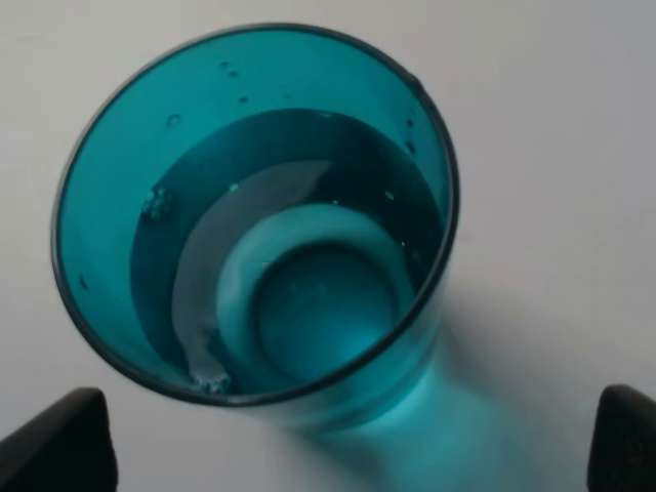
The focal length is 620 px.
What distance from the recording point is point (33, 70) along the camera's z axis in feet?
0.78

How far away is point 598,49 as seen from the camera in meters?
0.20

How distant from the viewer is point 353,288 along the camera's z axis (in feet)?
0.61

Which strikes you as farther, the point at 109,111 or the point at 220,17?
the point at 220,17

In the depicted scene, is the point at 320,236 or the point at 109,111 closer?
the point at 109,111

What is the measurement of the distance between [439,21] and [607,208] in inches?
3.35

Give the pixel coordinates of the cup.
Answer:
(257, 215)

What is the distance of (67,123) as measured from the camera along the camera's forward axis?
22.9 centimetres

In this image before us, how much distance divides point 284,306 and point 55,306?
8.0cm

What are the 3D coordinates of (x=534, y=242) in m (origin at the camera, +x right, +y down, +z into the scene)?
(0.061, -0.002, 0.188)

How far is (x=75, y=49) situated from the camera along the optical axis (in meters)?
0.24

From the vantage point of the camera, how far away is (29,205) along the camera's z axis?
221 millimetres

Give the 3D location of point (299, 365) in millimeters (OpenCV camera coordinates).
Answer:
(-9, 34, 182)

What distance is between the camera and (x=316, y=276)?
0.19 m

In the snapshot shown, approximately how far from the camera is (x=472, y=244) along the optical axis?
0.19 m

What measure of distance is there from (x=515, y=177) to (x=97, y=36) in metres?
0.16

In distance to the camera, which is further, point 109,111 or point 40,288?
point 40,288

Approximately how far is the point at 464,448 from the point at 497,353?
2.9cm
